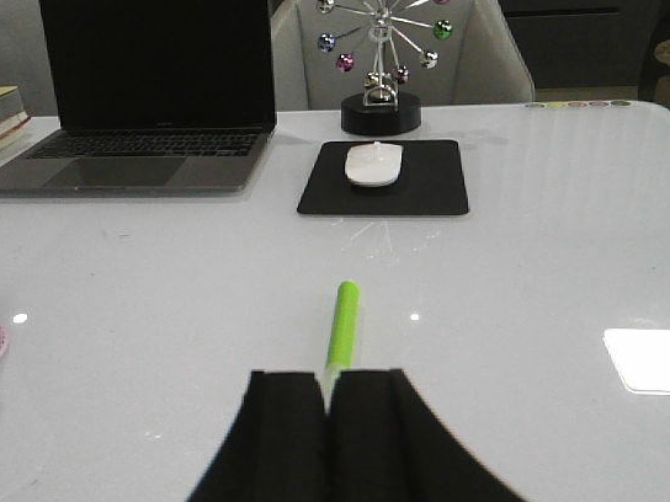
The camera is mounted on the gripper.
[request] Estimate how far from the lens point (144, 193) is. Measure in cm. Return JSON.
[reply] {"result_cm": 63.6}
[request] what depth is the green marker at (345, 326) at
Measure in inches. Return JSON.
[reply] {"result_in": 15.7}
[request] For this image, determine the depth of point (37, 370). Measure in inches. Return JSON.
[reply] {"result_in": 15.5}
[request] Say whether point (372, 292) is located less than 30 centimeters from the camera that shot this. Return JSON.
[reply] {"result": false}
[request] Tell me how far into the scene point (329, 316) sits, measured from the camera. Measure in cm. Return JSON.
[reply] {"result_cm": 43.2}
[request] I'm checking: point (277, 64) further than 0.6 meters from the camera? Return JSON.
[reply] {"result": true}
